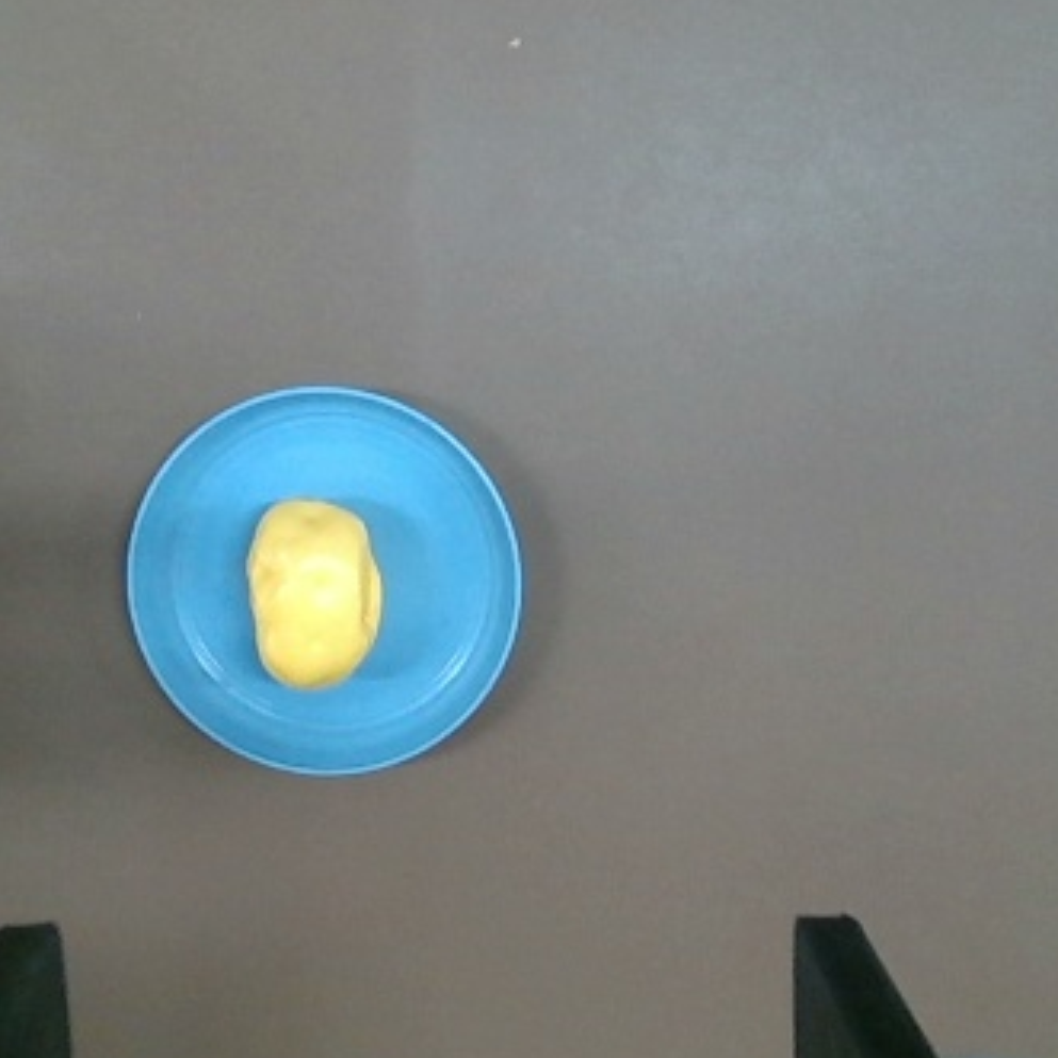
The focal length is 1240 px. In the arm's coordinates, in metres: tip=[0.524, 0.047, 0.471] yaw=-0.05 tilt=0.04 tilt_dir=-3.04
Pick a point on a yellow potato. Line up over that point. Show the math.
Yellow potato: pixel (318, 589)
Going straight down, the gripper lands at: (517, 494)
Error right in the picture: about -0.093 m
Error up in the picture: about -0.037 m
Picture right, in the arm's axes = (cos(yaw), sin(yaw)) = (cos(-0.05), sin(-0.05)) = (0.999, -0.050)
Picture up, in the arm's axes = (-sin(yaw), cos(yaw)) = (0.050, 0.999)
Move = error right * picture right + error up * picture up = -0.093 * (0.999, -0.050) + (-0.037) * (0.050, 0.999) = (-0.095, -0.032) m
Target = tip + move = (0.524, 0.047) + (-0.095, -0.032) = (0.429, 0.015) m
Length of the move = sqrt((-0.095)^2 + (-0.032)^2) = 0.100 m
Already lined up (within 0.02 m)? 0.100 >= 0.02, so no
